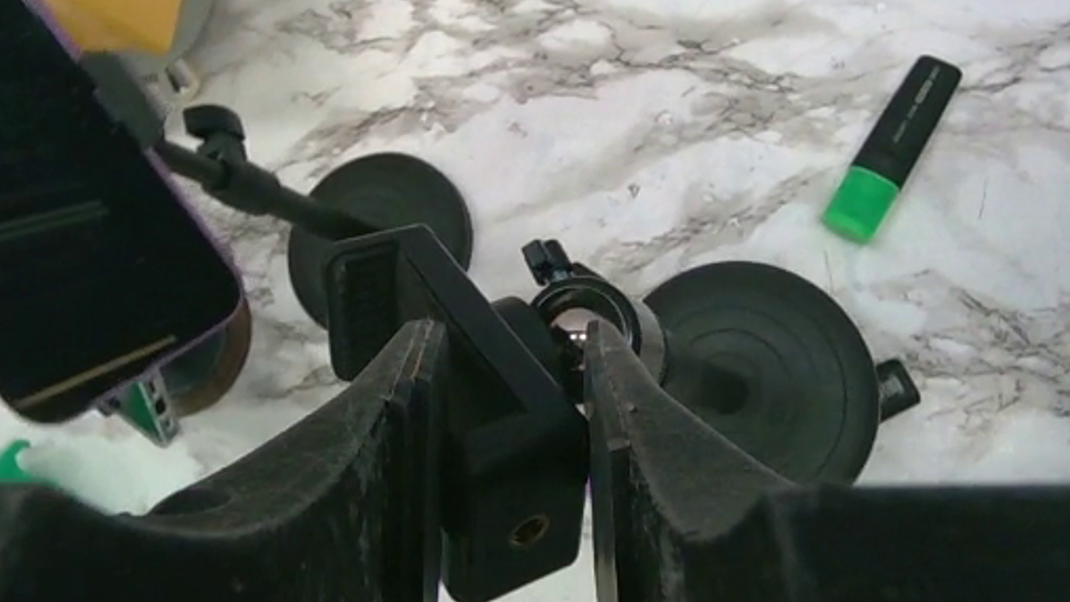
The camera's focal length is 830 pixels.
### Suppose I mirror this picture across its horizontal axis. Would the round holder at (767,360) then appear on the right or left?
right

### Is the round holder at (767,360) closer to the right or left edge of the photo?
right

